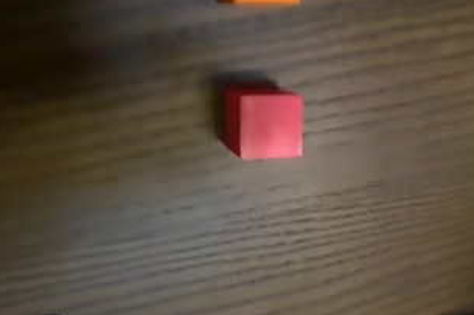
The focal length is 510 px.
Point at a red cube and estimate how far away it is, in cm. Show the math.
Location: (263, 109)
Edge pixels: (226, 123), (302, 123)
Apparent size = 302 − 226 = 76 px
True size ≈ 3.1 cm
Distance = focal length × true size ÷ apparent size = 510 × 3.1 ÷ 76 = 20.8 cm
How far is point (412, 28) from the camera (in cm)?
24.4
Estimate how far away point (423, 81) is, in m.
0.254
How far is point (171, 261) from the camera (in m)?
0.226
